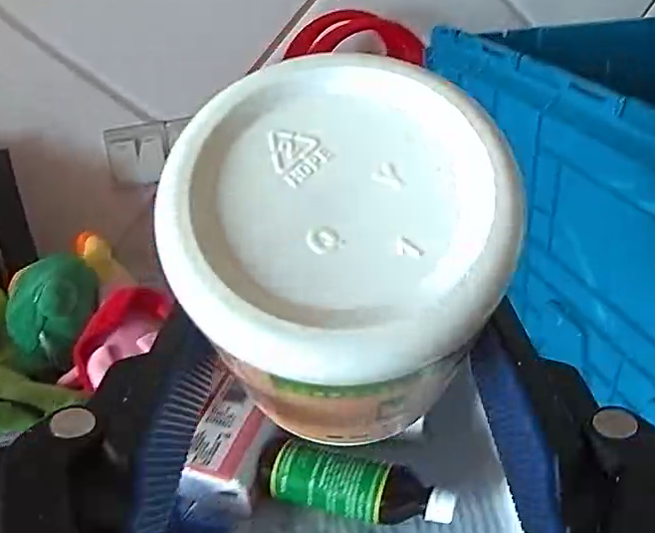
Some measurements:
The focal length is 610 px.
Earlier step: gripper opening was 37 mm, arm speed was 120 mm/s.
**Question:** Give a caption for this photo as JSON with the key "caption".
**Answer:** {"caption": "A gripper holding a white-bottomed plastic tub above a small bottle and a box"}

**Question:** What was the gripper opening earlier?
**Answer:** 37 mm

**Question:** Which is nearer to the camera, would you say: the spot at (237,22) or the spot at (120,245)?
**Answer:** the spot at (237,22)

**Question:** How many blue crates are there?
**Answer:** One blue crate

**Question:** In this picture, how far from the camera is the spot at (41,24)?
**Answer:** 62.3 cm

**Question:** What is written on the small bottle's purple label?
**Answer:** The label is green, not purple; its text is too blurry to read.

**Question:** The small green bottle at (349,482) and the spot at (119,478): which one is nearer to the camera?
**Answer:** the spot at (119,478)

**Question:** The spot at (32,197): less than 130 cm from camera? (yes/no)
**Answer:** yes

